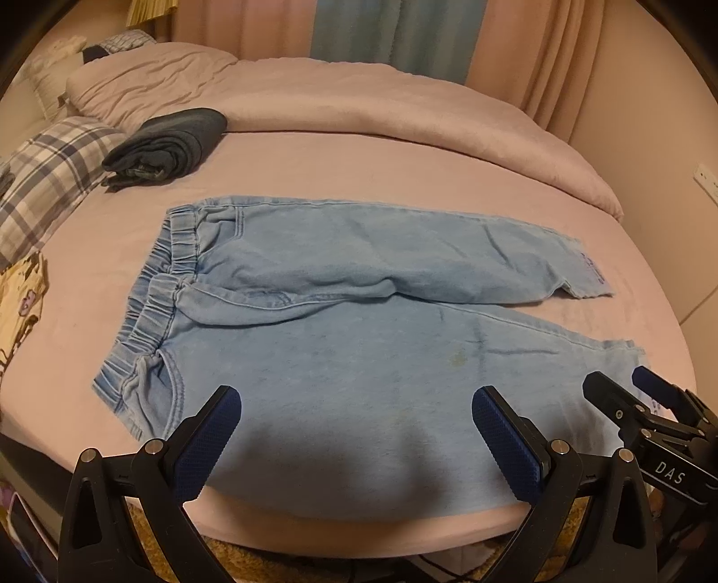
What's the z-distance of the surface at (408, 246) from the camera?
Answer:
It's about 312 millimeters away.
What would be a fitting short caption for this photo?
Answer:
Light blue jeans ready for folding
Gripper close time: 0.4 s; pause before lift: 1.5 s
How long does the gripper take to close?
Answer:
0.4 s
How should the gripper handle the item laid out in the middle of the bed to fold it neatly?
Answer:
Grip one leg by its edge, lay it over the other leg, and smooth out the wrinkles before folding further.
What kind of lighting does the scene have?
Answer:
The scene has soft, warm indoor lighting with some shadows toward the bottom.
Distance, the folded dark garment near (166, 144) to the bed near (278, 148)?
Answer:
Best guess: 216 millimeters.
